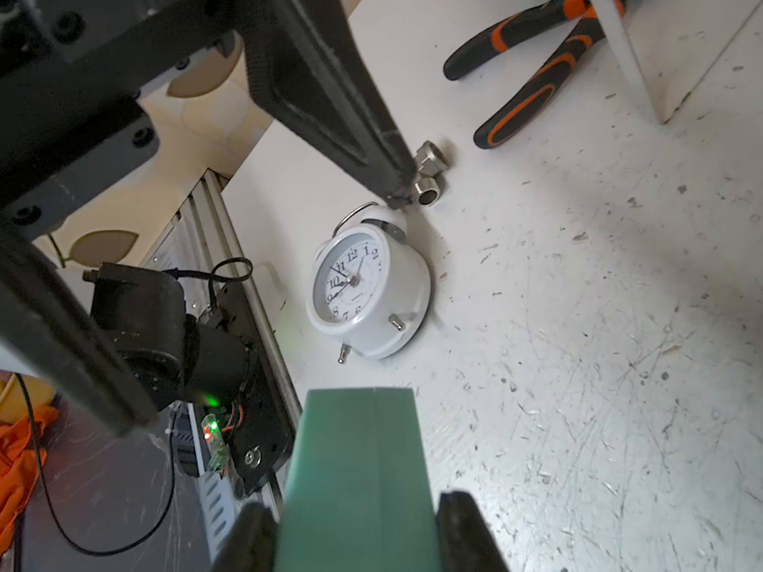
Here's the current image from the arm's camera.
How far sideways must you move the gripper to be aligned with the pliers seen at 541,94? 0.122 m to the right
How far is the pliers seen at 541,94 in front of your fingers, counting only the direction they point? About 0.262 m
